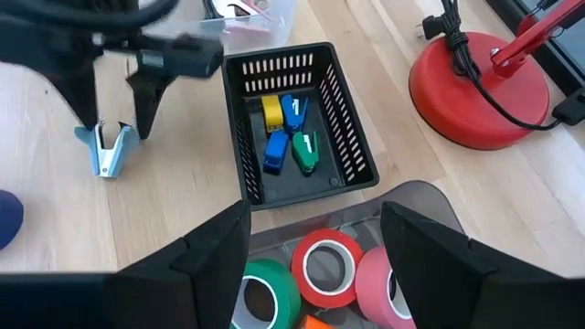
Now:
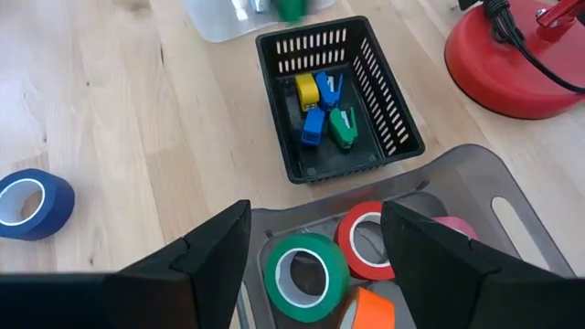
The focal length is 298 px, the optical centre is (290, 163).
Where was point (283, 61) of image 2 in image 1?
[250, 81]
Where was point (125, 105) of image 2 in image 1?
hidden
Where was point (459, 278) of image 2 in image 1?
on the gripper
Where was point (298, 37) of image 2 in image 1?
[265, 60]
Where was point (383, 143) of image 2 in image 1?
[343, 168]
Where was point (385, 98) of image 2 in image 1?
[346, 125]
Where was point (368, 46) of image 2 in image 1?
[333, 72]
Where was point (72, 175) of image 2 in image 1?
[22, 189]
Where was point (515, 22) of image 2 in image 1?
[472, 57]
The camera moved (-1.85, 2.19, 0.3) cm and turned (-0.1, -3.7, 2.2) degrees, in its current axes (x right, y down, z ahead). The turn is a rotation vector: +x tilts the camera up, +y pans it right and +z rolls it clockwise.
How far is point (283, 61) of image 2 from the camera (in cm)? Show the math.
Match in image 1: (250, 81)
Lens distortion: small
Corrected for the turn = (250, 81) rotated by (0.1, 3.7, -2.2) degrees = (266, 82)
Shift in y = 82 − 61 = 21 px
Pixels from centre = 82 − 163 = -81 px
Depth = (focal length × move down − pixels from centre × move ahead) ÷ shift = (298 × 2.19 − (-81) × 0.3) ÷ 21 = (652.62 − (-24.3)) ÷ 21 = 676.92 ÷ 21 = 32.2 cm
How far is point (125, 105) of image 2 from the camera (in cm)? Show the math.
Match in image 1: hidden, so can't triangulate
Depth by eye ≈ 32.3 cm
